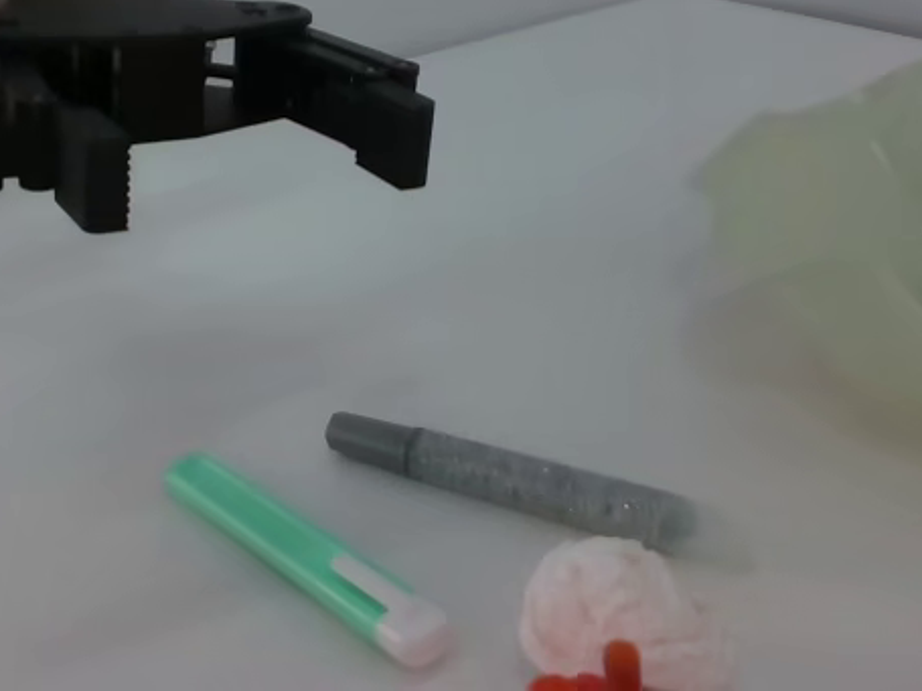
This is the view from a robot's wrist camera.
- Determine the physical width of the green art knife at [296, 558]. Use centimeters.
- It measures about 1.5 cm.
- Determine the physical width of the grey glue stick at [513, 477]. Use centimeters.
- It measures about 1.5 cm.
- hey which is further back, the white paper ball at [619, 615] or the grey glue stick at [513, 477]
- I think the grey glue stick.
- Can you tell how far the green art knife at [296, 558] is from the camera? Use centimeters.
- 31.8 cm from the camera.
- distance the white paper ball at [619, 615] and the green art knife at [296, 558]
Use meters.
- The distance is about 0.083 m.
